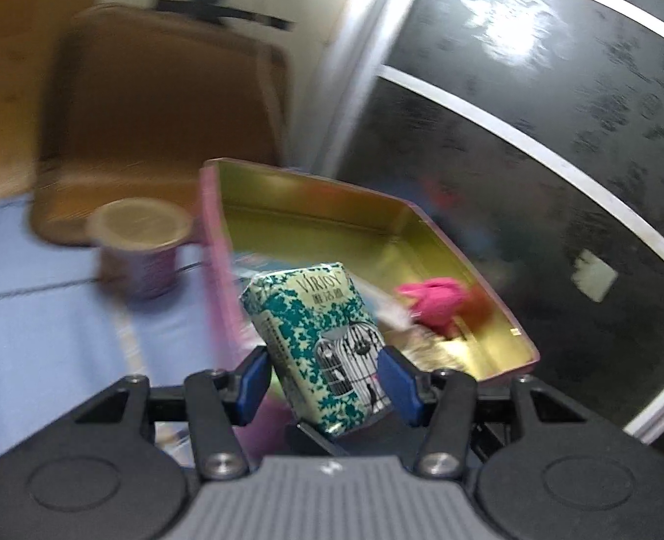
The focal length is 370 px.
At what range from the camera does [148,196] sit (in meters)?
0.41

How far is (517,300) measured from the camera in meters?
0.49

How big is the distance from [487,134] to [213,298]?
1.439 ft

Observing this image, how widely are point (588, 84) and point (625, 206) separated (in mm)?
171

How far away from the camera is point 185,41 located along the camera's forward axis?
1.245 ft

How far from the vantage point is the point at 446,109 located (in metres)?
0.51

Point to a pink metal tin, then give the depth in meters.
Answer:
(332, 222), 0.501 meters

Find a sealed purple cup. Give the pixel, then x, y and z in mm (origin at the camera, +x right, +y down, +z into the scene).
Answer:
[143,246], at (-146, -18, 256)

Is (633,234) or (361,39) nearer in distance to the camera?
(633,234)

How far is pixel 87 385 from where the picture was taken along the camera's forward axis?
0.20 metres

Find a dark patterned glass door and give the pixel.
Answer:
[568,153]

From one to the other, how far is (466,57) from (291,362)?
540 millimetres

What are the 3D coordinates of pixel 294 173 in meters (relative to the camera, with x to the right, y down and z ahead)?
(-0.046, -0.116, 0.430)

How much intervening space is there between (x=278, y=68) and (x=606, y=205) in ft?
1.68

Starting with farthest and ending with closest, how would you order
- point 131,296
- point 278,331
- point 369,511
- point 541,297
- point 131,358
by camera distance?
point 541,297 > point 131,296 > point 131,358 > point 278,331 > point 369,511

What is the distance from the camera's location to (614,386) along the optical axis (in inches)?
15.46

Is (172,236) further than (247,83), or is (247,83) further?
(247,83)

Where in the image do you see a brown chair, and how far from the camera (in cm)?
(159, 118), 41.1 cm

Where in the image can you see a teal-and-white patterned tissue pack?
(322, 345)

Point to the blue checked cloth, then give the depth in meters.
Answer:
[28,325], 0.204 meters

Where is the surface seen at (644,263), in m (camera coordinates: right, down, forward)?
(0.409, -0.008, 0.349)

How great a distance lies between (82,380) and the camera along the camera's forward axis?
0.648 feet

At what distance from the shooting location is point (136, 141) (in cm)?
40.5
